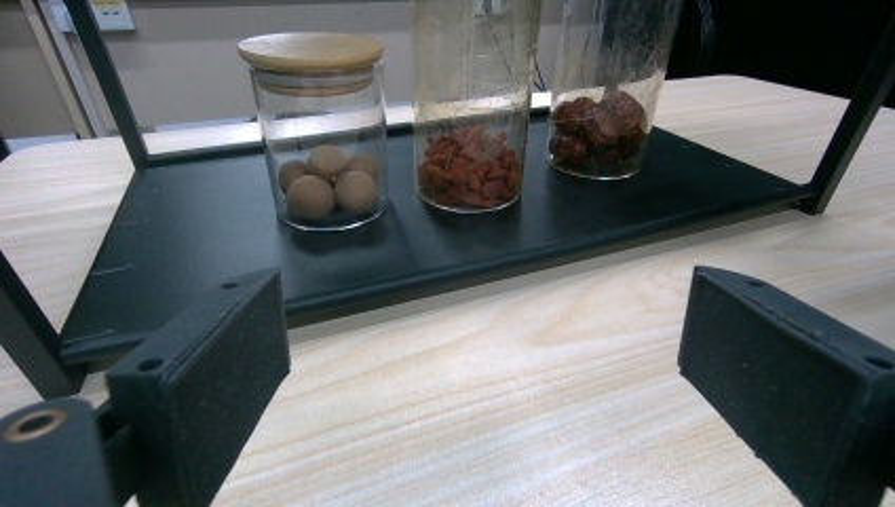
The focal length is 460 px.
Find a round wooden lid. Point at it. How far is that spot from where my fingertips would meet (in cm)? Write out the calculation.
Where the fingertips would meet: at (485, 284), depth: about 11.4 cm
Round wooden lid: at (311, 51), depth: about 20.3 cm
Ahead = object depth - fingertip depth = 20.3 - 11.4 = 8.9 cm
Right of the fingertips: about -7.0 cm
Down from the fingertips: about -9.7 cm
Distance = sqrt(ahead^2 + right^2 + down^2) = sqrt(8.9^2 + (-7.0)^2 + (-9.7)^2) = 14.9 cm
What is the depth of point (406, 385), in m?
0.167
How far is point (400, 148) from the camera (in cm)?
33.9
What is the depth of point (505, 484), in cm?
13.5
